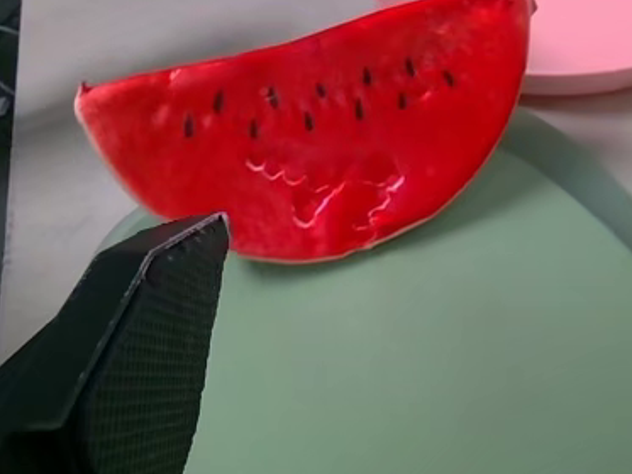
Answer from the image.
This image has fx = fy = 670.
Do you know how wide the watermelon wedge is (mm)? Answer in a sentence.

It's about 79 millimeters across.

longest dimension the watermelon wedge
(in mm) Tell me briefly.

close to 141 millimeters

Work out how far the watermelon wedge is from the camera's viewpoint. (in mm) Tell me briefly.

About 235 millimeters.

